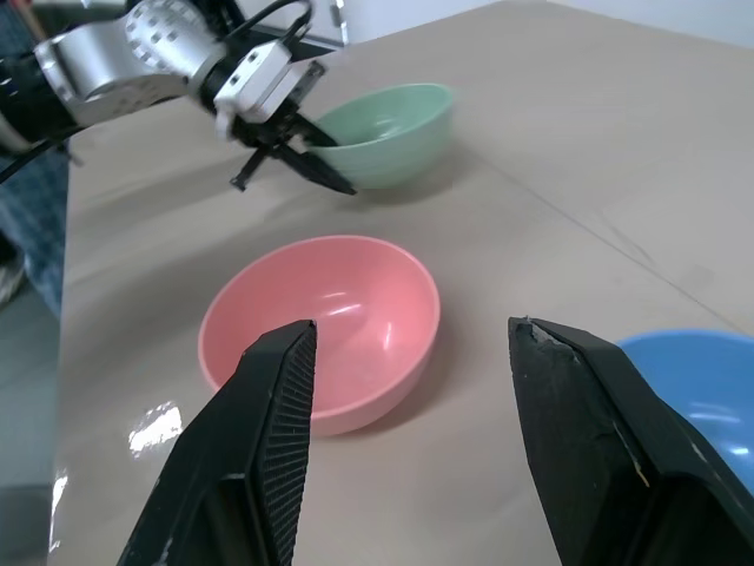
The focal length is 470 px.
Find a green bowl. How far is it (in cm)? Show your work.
Location: (415, 130)
Edges: (322, 157), (451, 119)
Size in the image = sqrt((451 - 322)^2 + (157 - 119)^2) = 134 px
True size ≈ 11.3 cm
Distance from the camera = focal length * true size / size in the image = 470 * 11.3 / 134 = 39.6 cm
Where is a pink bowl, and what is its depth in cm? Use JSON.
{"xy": [370, 295], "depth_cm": 31.0}
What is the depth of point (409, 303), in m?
0.285
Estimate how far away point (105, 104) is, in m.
0.350
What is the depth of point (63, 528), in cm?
24.8
